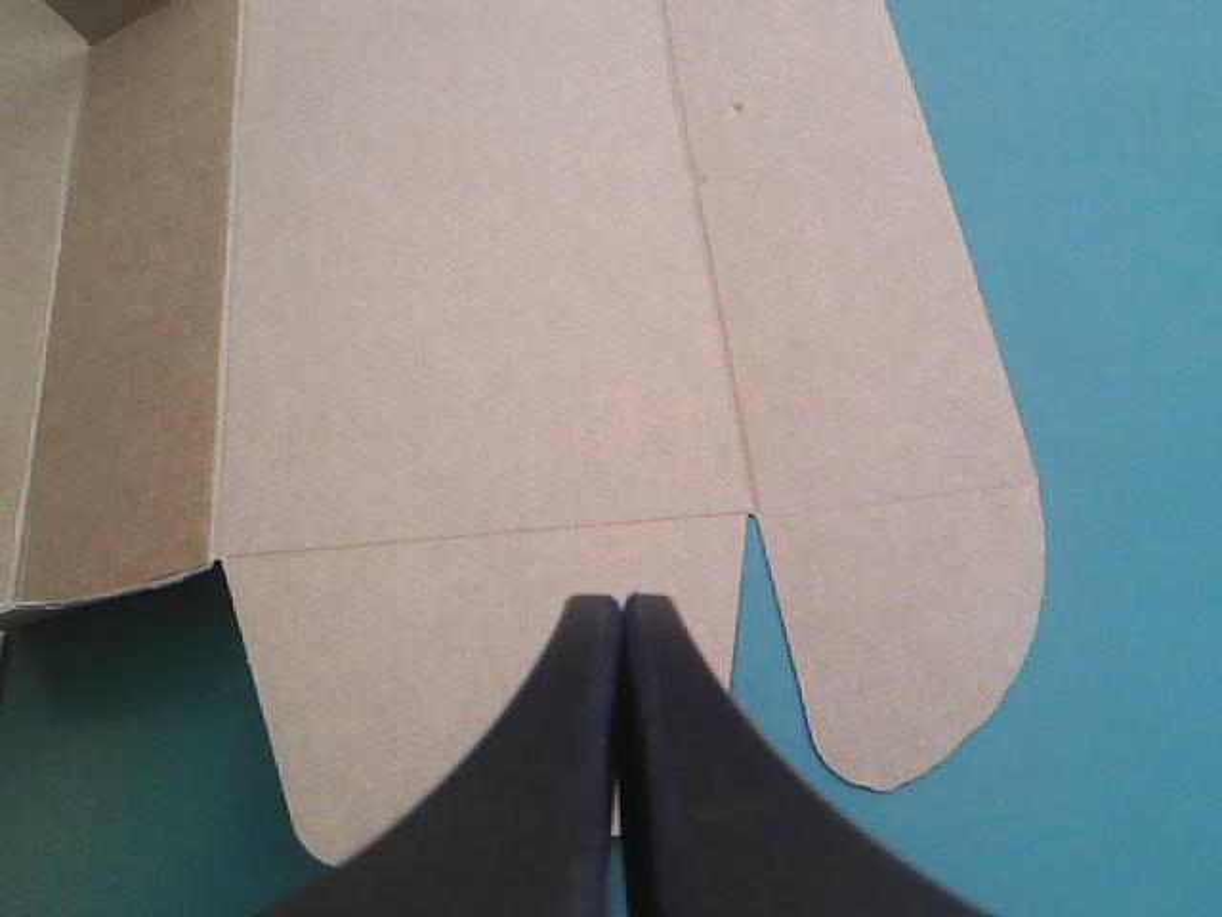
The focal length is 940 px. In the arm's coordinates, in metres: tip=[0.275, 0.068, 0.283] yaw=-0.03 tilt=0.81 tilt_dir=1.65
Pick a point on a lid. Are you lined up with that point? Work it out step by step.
Lid: at (480, 709)
Where the gripper would land if it went straight down: (673, 778)
Gap right in the image ≈ -0.058 m
Gap up in the image ≈ 0.017 m
Image right, in the arm's axes = (cos(yaw), sin(yaw)) = (cos(-0.03), sin(-0.03)) = (1.000, -0.030)
Image up, in the arm's axes = (-sin(yaw), cos(yaw)) = (0.030, 1.000)
Move = gap right × image right + gap up × image up = -0.058 × (1.000, -0.030) + 0.017 × (0.030, 1.000) = (-0.057, 0.019) m
Target = tip + move = (0.275, 0.068) + (-0.057, 0.019) = (0.218, 0.087) m
Distance to move = √((-0.057)² + 0.019²) = 0.060 m
Lined up (within 0.02 m)? 0.060 ≥ 0.02, so no
